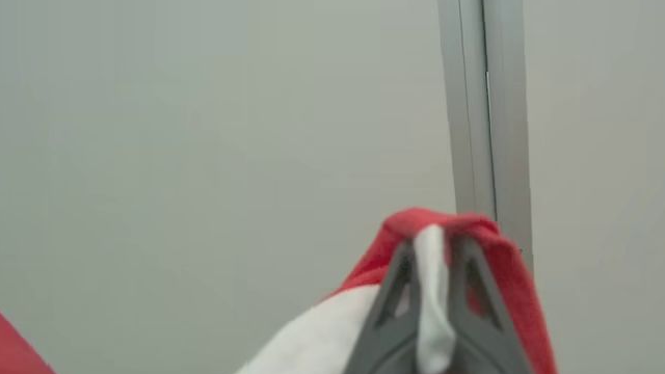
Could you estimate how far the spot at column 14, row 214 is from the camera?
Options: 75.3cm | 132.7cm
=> 75.3cm
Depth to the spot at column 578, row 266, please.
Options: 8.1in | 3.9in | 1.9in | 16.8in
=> 16.8in
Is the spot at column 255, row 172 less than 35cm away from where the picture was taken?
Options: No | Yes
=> No
